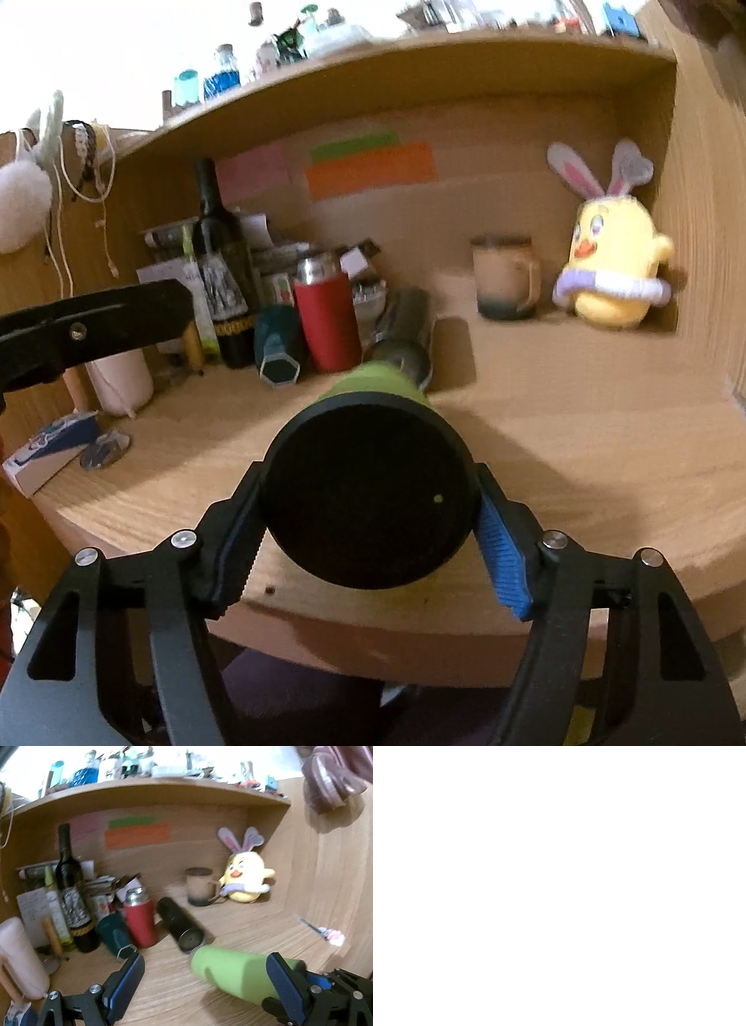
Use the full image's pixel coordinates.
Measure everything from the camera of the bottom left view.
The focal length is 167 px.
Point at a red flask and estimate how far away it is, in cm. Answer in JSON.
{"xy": [139, 918], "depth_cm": 31.8}
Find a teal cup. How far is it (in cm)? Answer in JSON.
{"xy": [114, 934], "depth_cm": 29.7}
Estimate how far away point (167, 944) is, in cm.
36.7
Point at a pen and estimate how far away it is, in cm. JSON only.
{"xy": [321, 933], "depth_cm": 38.2}
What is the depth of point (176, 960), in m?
0.320
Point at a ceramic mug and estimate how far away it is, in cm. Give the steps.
Pixel: (199, 890)
Endpoints: (186, 887), (217, 885)
Size in the image = sqrt((217 - 186)^2 + (887 - 885)^2) = 31 px
True size ≈ 10.2 cm
Distance from the camera = focal length * true size / size in the image = 167 * 10.2 / 31 = 54.9 cm
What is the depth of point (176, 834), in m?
0.499
